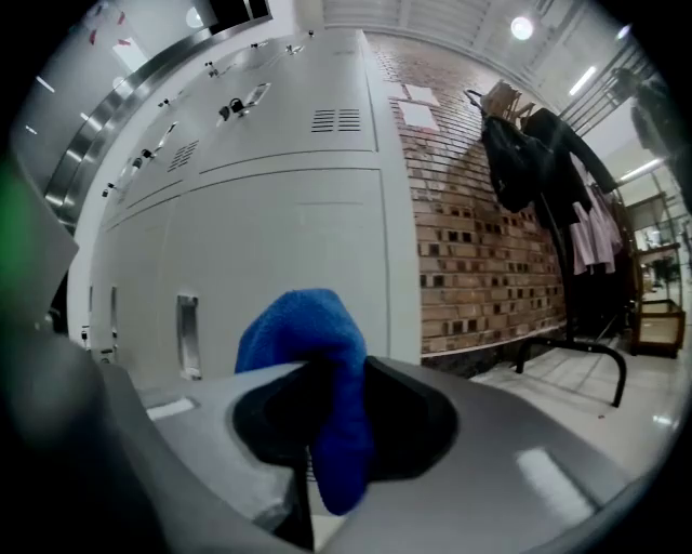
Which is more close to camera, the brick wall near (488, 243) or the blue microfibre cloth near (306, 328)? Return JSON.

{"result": "blue microfibre cloth"}

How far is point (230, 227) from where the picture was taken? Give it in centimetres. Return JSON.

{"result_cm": 15.6}

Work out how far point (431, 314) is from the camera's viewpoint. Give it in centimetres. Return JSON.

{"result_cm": 55.6}

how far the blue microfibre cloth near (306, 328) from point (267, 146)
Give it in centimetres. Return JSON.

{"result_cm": 23.5}

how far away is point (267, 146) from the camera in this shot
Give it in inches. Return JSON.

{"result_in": 6.8}

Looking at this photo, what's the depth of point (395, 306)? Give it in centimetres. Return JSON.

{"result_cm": 14.2}

